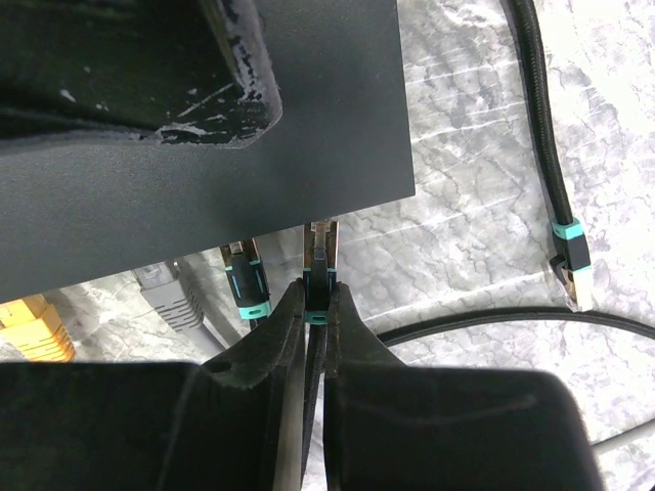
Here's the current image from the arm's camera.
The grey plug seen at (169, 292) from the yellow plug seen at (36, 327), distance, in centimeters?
Roughly 4.3 cm
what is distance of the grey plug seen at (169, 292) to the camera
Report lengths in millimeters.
Roughly 135 mm
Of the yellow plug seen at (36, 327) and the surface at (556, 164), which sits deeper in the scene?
The surface at (556, 164)
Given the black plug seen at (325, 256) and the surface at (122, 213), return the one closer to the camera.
The surface at (122, 213)
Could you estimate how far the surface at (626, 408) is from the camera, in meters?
Roughly 0.253 m
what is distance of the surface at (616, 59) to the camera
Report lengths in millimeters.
Roughly 143 mm
